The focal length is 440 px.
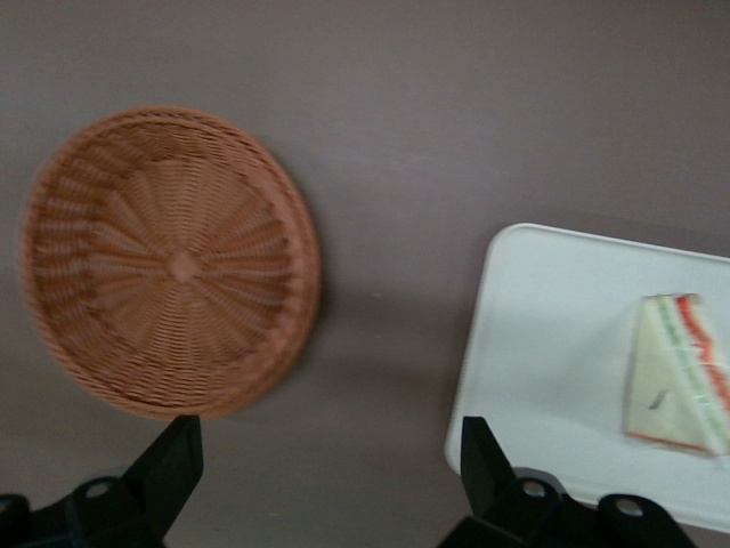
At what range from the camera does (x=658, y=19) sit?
1.285ft

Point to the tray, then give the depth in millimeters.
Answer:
(548, 343), 435 millimeters

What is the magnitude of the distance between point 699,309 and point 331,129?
38.2 centimetres

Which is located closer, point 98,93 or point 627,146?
point 627,146

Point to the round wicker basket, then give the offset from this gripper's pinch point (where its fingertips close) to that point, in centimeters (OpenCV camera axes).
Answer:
[171, 263], offset (-18.9, -7.0, 28.7)

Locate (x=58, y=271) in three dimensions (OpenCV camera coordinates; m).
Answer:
(-0.311, -0.009, 0.442)

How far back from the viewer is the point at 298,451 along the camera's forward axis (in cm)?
47.6

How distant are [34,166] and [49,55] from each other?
0.369 feet

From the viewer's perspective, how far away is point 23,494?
0.515m

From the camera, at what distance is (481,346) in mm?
442

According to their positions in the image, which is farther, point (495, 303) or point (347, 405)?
point (347, 405)

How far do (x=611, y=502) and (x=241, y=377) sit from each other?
1.268 ft

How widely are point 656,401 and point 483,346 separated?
156 mm

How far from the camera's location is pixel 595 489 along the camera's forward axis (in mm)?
450

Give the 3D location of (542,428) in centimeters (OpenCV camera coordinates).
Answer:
(17.7, 15.1, 44.7)

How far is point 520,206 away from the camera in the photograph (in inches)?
16.63

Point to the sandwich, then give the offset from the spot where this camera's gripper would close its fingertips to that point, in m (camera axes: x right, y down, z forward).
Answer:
[680,377], offset (0.272, 0.029, 0.202)

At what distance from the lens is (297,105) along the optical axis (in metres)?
0.430

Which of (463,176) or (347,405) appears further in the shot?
(347,405)

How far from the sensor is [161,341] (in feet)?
1.517
